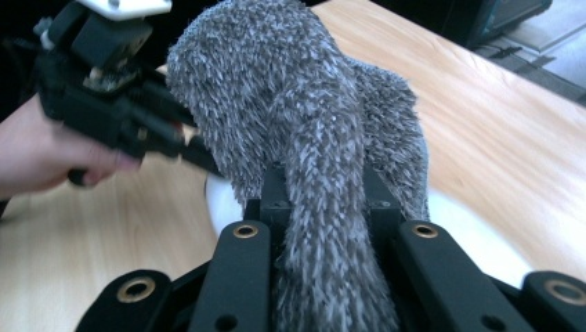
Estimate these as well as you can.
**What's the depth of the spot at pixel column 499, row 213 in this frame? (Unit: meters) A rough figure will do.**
0.26 metres

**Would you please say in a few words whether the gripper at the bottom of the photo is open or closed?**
Closed on the fuzzy fabric.

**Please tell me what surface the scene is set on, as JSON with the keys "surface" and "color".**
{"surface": "wooden table", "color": "light brown"}

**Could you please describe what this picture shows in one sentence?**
A black gripper holds a grey fuzzy cloth above a white round object on a light wooden table, while a hand with another black gripper device is at the left.

